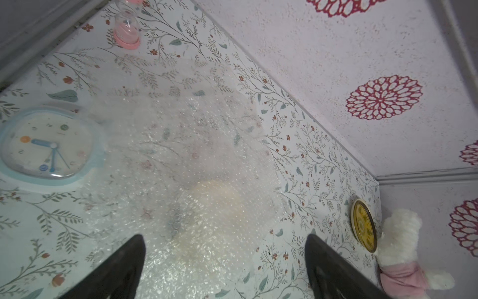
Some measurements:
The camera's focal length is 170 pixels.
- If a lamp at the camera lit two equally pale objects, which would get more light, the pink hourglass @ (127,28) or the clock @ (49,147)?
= the clock
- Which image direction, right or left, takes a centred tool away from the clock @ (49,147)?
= right
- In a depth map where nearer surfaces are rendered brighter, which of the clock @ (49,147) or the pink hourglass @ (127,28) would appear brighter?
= the clock
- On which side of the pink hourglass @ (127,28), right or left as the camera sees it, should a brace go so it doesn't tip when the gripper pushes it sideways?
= left
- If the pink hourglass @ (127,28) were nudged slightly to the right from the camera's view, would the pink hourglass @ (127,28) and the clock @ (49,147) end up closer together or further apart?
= further apart
